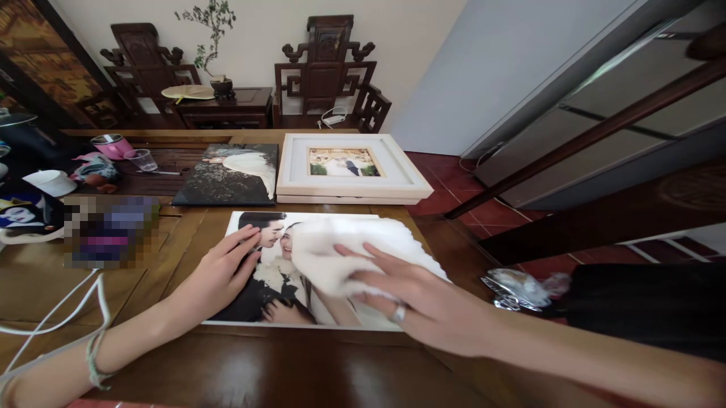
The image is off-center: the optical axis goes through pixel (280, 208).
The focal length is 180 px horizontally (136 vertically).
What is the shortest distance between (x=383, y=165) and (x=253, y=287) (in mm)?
376

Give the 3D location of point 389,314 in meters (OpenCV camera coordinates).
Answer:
(0.089, 0.115, 0.148)

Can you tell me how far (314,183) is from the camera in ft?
1.062

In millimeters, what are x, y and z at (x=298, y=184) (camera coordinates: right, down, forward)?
(32, -57, 322)

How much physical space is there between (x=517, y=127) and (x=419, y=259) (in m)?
2.376

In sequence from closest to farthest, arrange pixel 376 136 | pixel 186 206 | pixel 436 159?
pixel 186 206 → pixel 376 136 → pixel 436 159

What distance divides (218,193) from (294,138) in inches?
10.19

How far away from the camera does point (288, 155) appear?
1.269 feet

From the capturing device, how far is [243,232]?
0.844ft

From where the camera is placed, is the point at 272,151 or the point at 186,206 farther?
the point at 272,151

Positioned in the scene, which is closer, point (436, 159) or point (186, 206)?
point (186, 206)

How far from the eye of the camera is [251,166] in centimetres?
42.8

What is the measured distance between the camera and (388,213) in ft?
1.101

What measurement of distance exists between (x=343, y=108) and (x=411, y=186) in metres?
1.172

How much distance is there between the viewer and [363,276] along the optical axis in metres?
0.164

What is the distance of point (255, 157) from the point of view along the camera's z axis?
460mm

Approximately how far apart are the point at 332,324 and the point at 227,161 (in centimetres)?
44.8

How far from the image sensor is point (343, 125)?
116.3 centimetres

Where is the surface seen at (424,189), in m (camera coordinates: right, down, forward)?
(0.240, -0.041, 0.301)

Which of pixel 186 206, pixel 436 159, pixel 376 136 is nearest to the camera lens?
pixel 186 206

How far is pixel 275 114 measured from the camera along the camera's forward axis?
0.890m

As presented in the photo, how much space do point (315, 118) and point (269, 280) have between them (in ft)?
4.324
